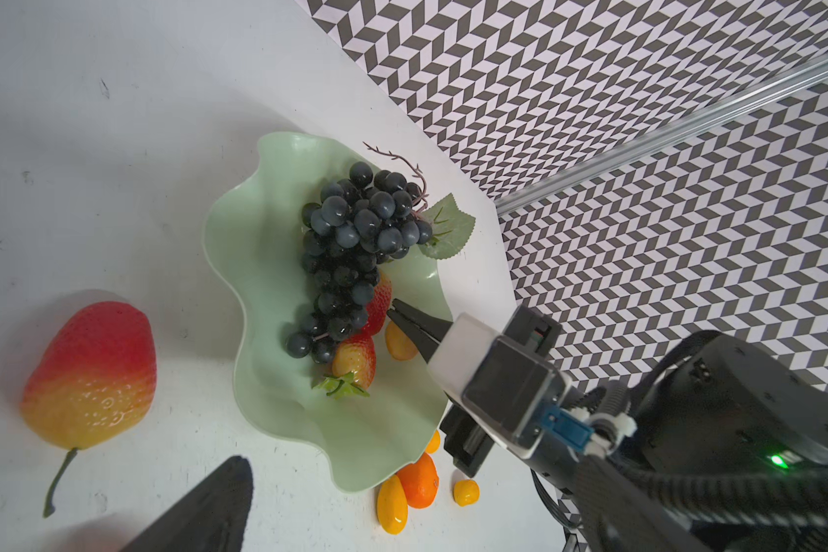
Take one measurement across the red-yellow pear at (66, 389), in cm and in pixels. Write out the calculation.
Physical span: about 4.1 cm
Opposite edges: (38, 362), (115, 435)
Span in pixels = sqrt((115 - 38)^2 + (435 - 362)^2) = 106 px
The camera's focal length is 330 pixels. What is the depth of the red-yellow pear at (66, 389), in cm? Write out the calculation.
Distance = focal length * physical span / span in pixels = 330 * 4.1 / 106 = 12.8 cm
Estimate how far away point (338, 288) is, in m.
0.248
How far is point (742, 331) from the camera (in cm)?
58.8
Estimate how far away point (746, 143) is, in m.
0.617
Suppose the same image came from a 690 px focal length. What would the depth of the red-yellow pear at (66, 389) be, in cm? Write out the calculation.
Distance = focal length * physical span / span in pixels = 690 * 4.1 / 106 = 26.7 cm
